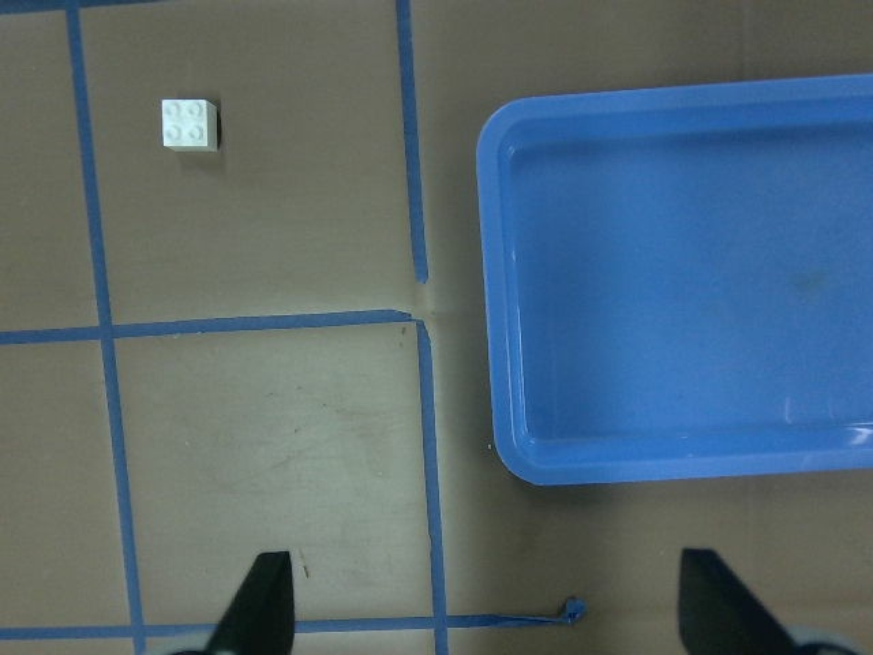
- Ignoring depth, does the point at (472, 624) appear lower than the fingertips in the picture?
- Yes.
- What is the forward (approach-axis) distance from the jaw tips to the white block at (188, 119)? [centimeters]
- Around 29.5 centimeters to go.
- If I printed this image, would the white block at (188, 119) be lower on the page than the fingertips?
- No.
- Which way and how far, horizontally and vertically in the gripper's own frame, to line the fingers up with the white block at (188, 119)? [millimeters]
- Shift 188 millimeters left and 170 millimeters up.
